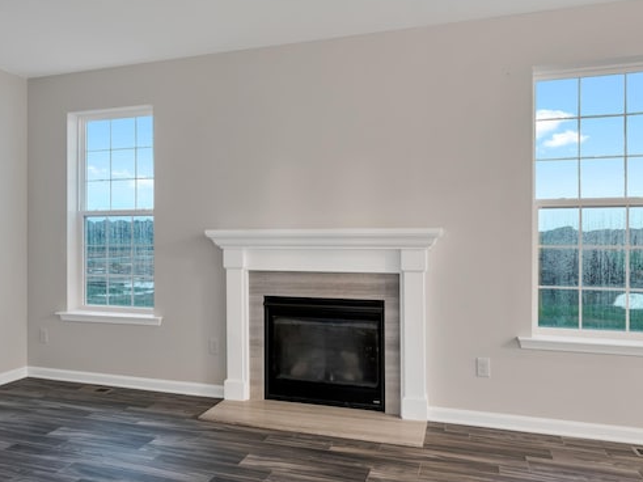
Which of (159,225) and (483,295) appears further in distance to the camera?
(159,225)

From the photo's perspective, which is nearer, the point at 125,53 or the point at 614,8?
the point at 614,8

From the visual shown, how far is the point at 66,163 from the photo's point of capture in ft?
13.8

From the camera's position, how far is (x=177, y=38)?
3489 mm

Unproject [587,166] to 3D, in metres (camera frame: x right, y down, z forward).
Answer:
(1.70, -0.48, 3.25)

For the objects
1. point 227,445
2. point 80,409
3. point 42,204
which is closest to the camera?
point 227,445

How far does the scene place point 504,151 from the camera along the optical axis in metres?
3.22

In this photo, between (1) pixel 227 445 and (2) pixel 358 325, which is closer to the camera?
(1) pixel 227 445

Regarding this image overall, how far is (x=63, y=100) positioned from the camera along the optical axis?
4.20 m

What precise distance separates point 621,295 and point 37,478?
3.52 m

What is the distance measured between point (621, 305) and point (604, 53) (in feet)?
5.11

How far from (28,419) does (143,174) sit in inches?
79.5

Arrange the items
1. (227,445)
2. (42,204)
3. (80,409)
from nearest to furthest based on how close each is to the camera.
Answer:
(227,445), (80,409), (42,204)

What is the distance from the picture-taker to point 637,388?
3040mm

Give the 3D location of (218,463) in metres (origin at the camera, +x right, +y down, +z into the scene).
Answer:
(-0.56, 1.21, 2.68)

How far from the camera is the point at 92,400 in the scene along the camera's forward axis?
3693mm

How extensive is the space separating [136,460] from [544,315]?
8.69 ft

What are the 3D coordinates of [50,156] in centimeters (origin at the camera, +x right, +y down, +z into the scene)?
(-238, -74, 425)

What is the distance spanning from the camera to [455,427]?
3237 millimetres

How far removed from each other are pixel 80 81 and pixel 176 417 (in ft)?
9.46

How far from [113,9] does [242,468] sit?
9.23 feet

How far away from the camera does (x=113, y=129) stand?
13.9 ft

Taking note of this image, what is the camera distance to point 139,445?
288 cm
